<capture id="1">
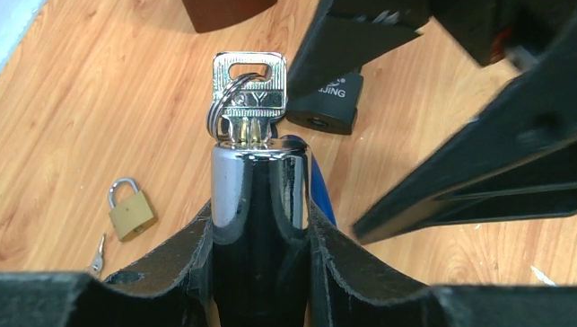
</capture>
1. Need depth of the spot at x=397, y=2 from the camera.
That's 16.9cm.
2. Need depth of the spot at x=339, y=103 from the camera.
The camera is 30.9cm from the spot at x=339, y=103.
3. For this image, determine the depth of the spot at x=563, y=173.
It's roughly 12.4cm from the lens.
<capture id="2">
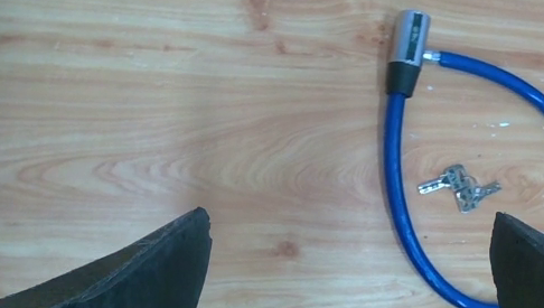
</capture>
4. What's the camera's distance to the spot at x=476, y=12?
It's about 37.0cm away.
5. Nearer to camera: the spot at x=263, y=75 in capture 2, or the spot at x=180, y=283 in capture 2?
I'd say the spot at x=180, y=283 in capture 2.
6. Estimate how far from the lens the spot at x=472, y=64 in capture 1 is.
The depth is 32.5cm.
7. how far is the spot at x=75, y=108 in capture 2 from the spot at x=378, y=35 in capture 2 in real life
21.3cm
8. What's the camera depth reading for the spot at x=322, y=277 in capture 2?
It's 34.2cm away.
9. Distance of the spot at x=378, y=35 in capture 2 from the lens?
Looks like 35.9cm.
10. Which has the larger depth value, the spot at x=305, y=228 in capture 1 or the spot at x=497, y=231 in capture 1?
It's the spot at x=497, y=231 in capture 1.
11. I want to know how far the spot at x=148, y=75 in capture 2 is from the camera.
The depth is 33.8cm.
